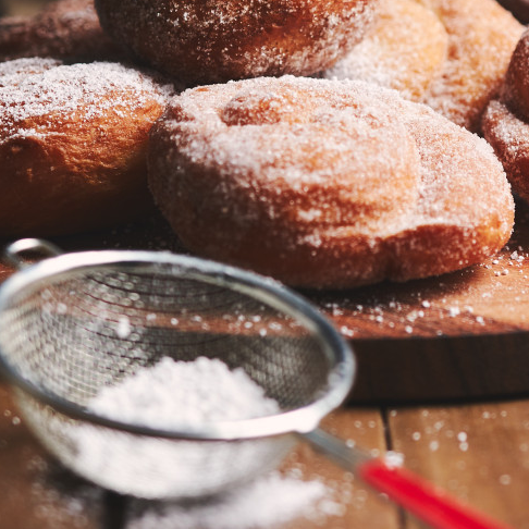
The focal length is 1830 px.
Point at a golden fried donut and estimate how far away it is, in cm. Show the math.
Position in the image: (325, 184)
Opposite edges: (147, 156), (513, 211)
Apparent size = sqrt((513 - 147)^2 + (211 - 156)^2) = 370 px
Actual size ≈ 9.4 cm
Depth = focal length * actual size / apparent size = 1830 * 9.4 / 370 = 46.5 cm
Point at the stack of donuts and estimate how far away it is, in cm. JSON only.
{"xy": [336, 101], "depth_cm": 48.7}
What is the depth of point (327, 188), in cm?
45.8
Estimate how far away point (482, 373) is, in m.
0.454
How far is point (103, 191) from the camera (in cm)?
49.6
